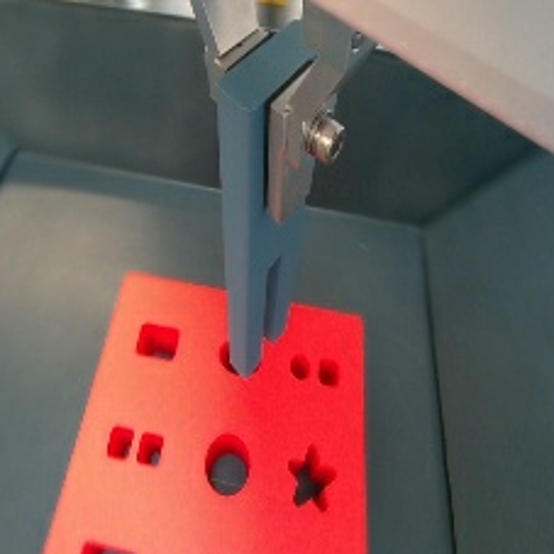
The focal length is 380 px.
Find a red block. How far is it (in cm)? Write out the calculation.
Location: (164, 403)
Opposite edges: (84, 420), (362, 420)
Size in pixels = 362 - 84 = 278 px
Actual size ≈ 22.5 cm
Depth = focal length * actual size / size in pixels = 380 * 22.5 / 278 = 30.8 cm
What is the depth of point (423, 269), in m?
0.439
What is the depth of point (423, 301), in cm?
42.1
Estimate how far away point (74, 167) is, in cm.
49.1
